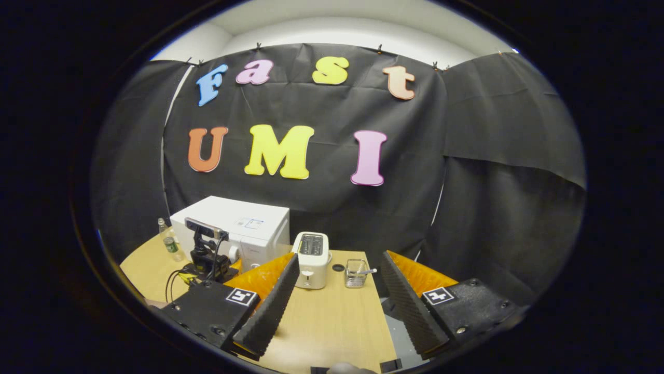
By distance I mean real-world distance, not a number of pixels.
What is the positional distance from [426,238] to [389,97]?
0.952 metres

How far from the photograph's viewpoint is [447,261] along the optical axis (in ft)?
2.049

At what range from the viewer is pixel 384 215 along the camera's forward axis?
0.864 metres

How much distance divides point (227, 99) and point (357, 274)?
1.207 metres

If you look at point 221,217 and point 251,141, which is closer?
point 221,217

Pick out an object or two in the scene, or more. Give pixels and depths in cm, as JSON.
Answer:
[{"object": "microwave oven", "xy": [249, 223], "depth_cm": 48.2}]

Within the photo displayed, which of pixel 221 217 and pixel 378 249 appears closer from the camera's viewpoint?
pixel 221 217

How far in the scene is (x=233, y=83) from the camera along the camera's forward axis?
0.668m

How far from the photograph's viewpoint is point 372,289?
0.503 metres

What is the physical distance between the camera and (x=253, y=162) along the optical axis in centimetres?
80.5

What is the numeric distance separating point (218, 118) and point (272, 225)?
805mm

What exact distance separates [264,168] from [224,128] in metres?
0.385

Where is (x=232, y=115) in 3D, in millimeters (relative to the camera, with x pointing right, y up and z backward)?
(-585, 498, -727)

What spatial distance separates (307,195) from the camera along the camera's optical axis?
843 millimetres

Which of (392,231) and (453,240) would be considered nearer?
(453,240)

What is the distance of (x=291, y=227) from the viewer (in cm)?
87.6

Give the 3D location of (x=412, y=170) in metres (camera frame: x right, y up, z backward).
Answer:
(0.417, 0.125, -0.808)

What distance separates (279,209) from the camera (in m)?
0.640
